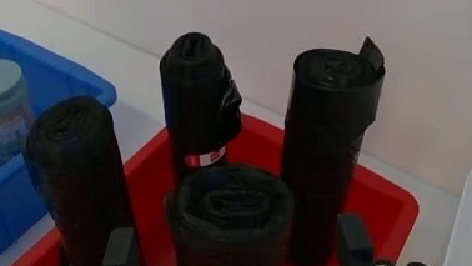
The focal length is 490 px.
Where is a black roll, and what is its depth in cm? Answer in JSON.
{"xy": [336, 85], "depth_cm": 25.0}
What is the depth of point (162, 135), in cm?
35.1
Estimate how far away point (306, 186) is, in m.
0.29
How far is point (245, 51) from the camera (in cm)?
45.5
